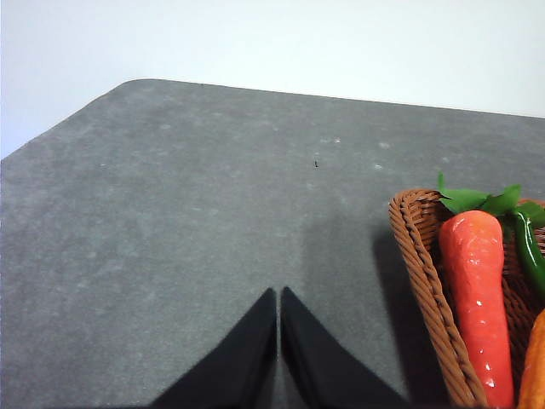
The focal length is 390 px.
Query: Give me the depth of pixel column 443, row 330.
Result: 189 millimetres
Query: For this image, determine the depth of pixel column 281, row 276.
Result: 309 millimetres
Query: Estimate the extra distance from the camera to pixel column 118, row 105 compared with pixel column 170, row 314.
Result: 343 millimetres
Query: Could you work out the distance between pixel column 278, row 289 and pixel column 443, row 330?
Result: 134 millimetres
Query: Length of the straight line joining pixel column 281, row 276 and pixel column 274, row 31?
Result: 507 millimetres
Query: What's the additional depth of pixel column 274, row 31 compared with pixel column 362, row 313?
Result: 387 millimetres
Query: Check whether the distance from the camera to pixel column 278, row 289 is below 200 millimetres.
Result: Nope
